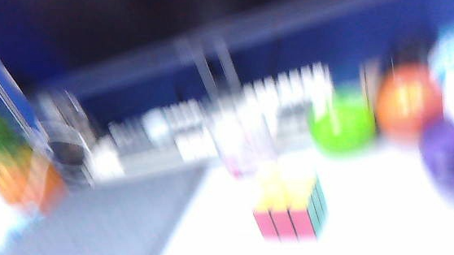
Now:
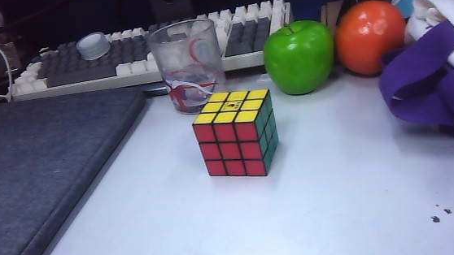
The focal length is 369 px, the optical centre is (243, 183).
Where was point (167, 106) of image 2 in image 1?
[222, 171]
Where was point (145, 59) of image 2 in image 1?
[201, 131]
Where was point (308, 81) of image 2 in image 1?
[350, 144]
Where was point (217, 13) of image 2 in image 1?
[262, 83]
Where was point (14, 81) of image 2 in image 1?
[89, 155]
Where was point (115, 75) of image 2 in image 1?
[175, 146]
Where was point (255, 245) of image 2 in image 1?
out of view
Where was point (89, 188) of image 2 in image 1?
[159, 254]
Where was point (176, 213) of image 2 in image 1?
out of view
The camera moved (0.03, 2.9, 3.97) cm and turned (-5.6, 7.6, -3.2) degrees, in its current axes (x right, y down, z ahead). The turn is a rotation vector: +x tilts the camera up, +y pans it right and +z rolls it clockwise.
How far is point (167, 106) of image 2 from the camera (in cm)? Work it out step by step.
In image 1: (222, 171)
Lens distortion: small
Without the rotation = (222, 171) rotated by (5.6, -7.6, 3.2) degrees = (174, 132)
Parallax in y = 132 − 106 = 26 px
Pixels from centre = 132 − 183 = -51 px
Depth = (focal length × move down − pixels from centre × move ahead) ÷ parallax = (369 × 2.9 − (-51) × 3.97) ÷ 26 = (1070.1 − (-202.47)) ÷ 26 = 1272.57 ÷ 26 = 48.9 cm
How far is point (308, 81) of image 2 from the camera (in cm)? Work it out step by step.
In image 1: (350, 144)
Lens distortion: small
Without the rotation = (350, 144) rotated by (5.6, -7.6, 3.2) degrees = (303, 113)
Parallax in y = 113 − 81 = 32 px
Pixels from centre = 113 − 183 = -70 px
Depth = (focal length × move down − pixels from centre × move ahead) ÷ parallax = (369 × 2.9 − (-70) × 3.97) ÷ 32 = (1070.1 − (-277.9)) ÷ 32 = 1348 ÷ 32 = 42.1 cm
